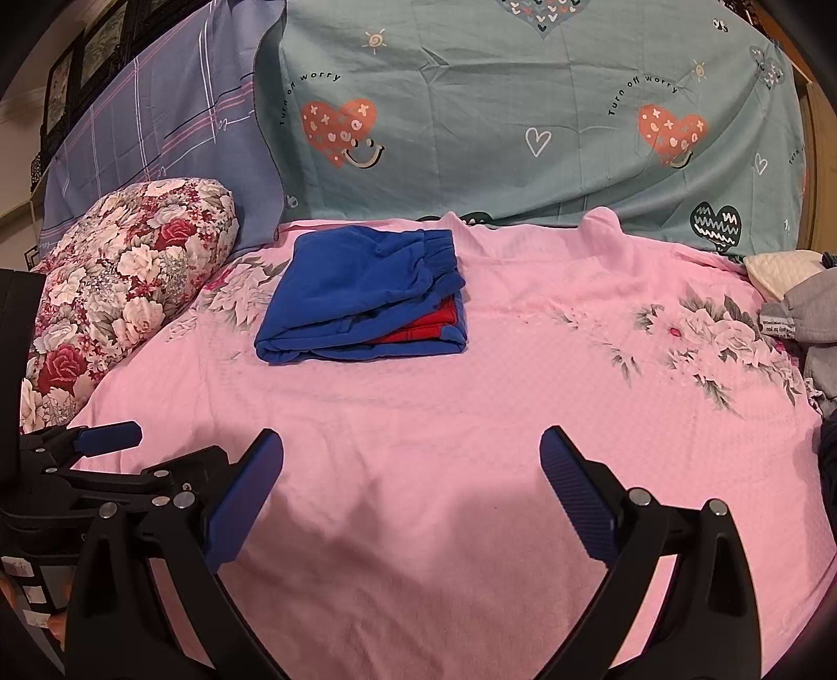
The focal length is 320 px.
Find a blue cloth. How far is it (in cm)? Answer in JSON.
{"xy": [353, 284], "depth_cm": 30.4}
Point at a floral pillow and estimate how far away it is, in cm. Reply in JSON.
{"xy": [161, 260], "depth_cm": 35.9}
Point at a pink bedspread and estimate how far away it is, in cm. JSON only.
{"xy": [414, 544], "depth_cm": 15.3}
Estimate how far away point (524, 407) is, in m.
0.226
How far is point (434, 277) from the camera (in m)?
0.296
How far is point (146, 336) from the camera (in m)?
0.346
